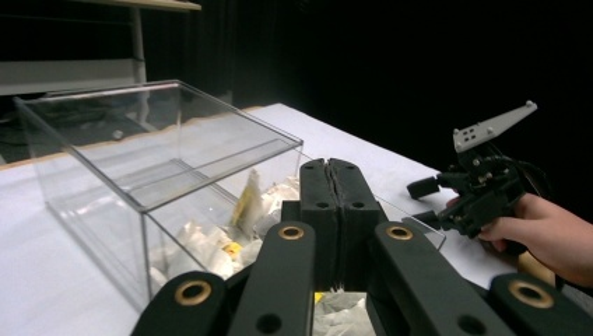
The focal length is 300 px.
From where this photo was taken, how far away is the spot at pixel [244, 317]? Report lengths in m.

Roughly 0.049 metres from the viewpoint.

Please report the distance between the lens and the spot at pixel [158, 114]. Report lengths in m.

The depth is 0.349 metres.

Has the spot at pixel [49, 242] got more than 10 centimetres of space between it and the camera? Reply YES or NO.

YES.

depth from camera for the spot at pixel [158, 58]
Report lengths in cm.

Somewhere near 189.2 centimetres.

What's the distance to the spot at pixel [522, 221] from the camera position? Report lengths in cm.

It's roughly 31.4 centimetres from the lens.

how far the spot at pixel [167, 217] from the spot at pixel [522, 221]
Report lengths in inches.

The distance is about 13.5 inches.

